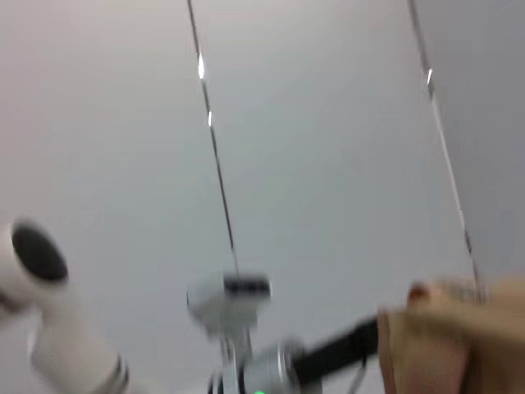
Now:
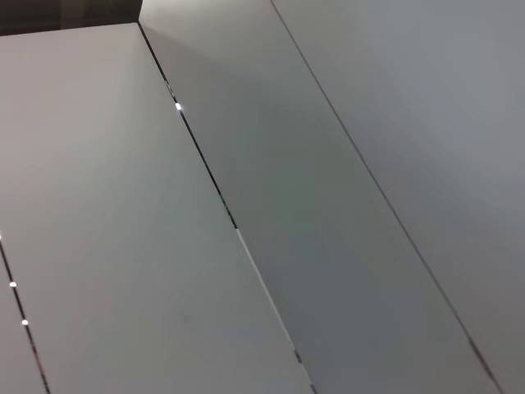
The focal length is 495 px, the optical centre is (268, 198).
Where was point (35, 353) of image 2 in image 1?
[216, 158]
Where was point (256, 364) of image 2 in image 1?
[416, 218]
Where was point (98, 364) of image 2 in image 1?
[268, 180]
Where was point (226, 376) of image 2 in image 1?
[384, 221]
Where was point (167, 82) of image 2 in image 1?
out of view
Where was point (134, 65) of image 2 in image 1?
out of view
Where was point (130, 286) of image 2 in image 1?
[307, 115]
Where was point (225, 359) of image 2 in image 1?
[385, 206]
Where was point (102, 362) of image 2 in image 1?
[272, 180]
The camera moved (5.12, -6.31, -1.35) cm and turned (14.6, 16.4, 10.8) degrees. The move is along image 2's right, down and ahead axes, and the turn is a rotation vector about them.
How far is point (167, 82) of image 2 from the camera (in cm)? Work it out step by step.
Same point in image 1: out of view, so can't triangulate
Depth ≈ 109.0 cm
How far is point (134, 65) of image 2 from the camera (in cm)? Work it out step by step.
Same point in image 1: out of view, so can't triangulate
Depth ≈ 106.7 cm
